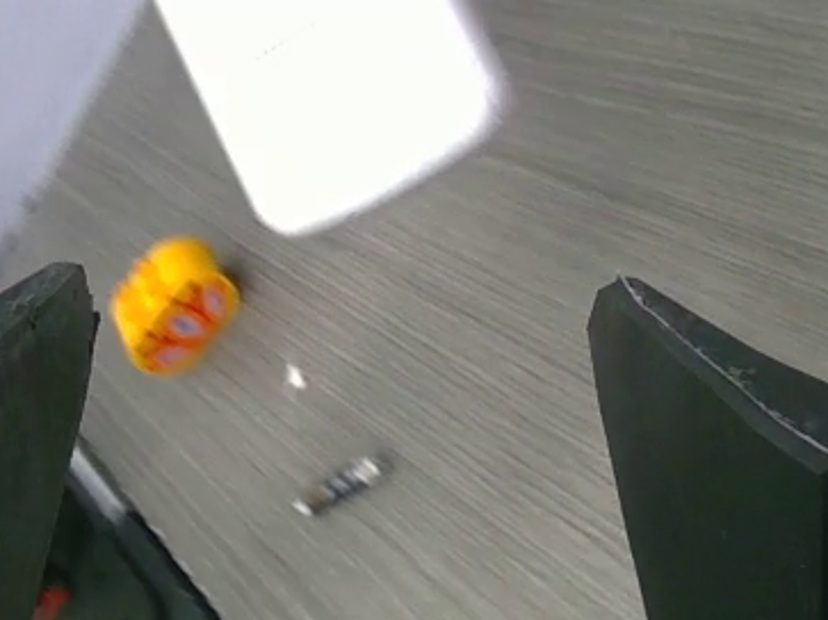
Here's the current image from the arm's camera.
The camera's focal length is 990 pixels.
orange block in frame: Y
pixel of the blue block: Can't see any blue block
